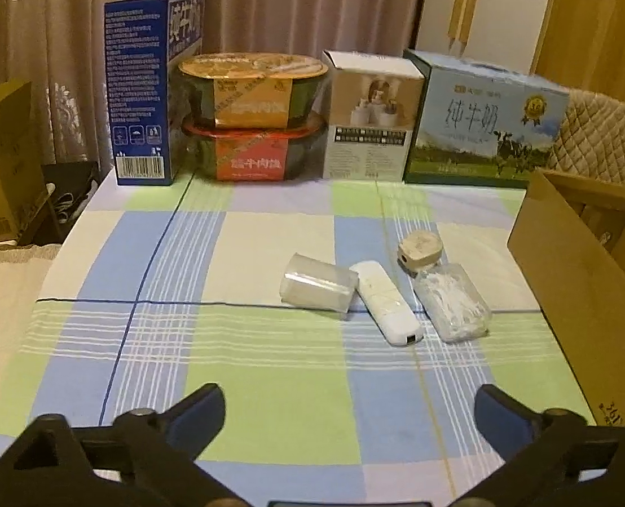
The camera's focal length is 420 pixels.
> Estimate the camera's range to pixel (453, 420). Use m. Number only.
0.332
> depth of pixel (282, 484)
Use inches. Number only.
11.0
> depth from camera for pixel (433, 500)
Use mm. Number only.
272
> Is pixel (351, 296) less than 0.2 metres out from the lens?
Nope
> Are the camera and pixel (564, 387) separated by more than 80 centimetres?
Nope
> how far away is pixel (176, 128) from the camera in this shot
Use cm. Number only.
58.2
